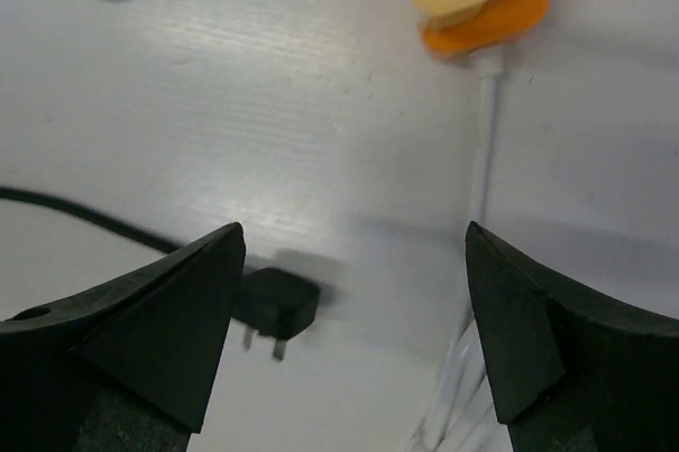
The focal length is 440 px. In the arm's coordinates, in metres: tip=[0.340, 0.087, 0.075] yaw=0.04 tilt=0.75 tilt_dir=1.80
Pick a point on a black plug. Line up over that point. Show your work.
Black plug: pixel (275, 301)
Going straight down, the gripper lands at: (382, 199)
Offset right in the picture: about -0.044 m
Offset up in the picture: about -0.041 m
Picture right, in the arm's axes = (cos(yaw), sin(yaw)) = (cos(0.04), sin(0.04)) = (0.999, 0.040)
Picture up, in the arm's axes = (-sin(yaw), cos(yaw)) = (-0.040, 0.999)
Move = offset right * picture right + offset up * picture up = -0.044 * (0.999, 0.040) + (-0.041) * (-0.040, 0.999) = (-0.042, -0.043) m
New position = tip + move = (0.340, 0.087) + (-0.042, -0.043) = (0.298, 0.044) m
Length of the move = sqrt((-0.042)^2 + (-0.043)^2) = 0.060 m
Lined up already (within 0.02 m)? 0.060 >= 0.02, so no
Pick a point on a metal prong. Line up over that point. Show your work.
Metal prong: pixel (281, 346)
Going straight down, the gripper lands at: (382, 199)
Offset right in the picture: about -0.047 m
Offset up in the picture: about -0.071 m
Picture right, in the arm's axes = (cos(yaw), sin(yaw)) = (cos(0.04), sin(0.04)) = (0.999, 0.040)
Picture up, in the arm's axes = (-sin(yaw), cos(yaw)) = (-0.040, 0.999)
Move = offset right * picture right + offset up * picture up = -0.047 * (0.999, 0.040) + (-0.071) * (-0.040, 0.999) = (-0.044, -0.073) m
New position = tip + move = (0.340, 0.087) + (-0.044, -0.073) = (0.296, 0.014) m
Length of the move = sqrt((-0.044)^2 + (-0.073)^2) = 0.085 m
Lined up already (within 0.02 m)? 0.085 >= 0.02, so no
